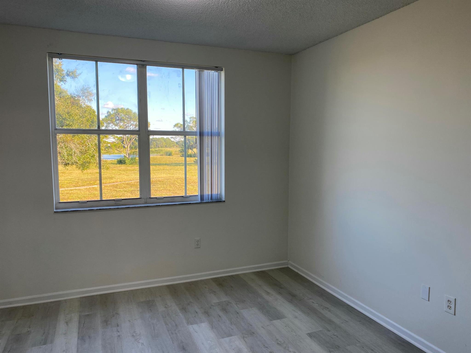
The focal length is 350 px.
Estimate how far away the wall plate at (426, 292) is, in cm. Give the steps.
Opposite edges: (425, 285), (425, 300)
Actual size: about 11.8 cm
Apparent size = 300 - 285 = 15 px
Distance from the camera = focal length * actual size / apparent size = 350 * 11.8 / 15 = 275.3 cm
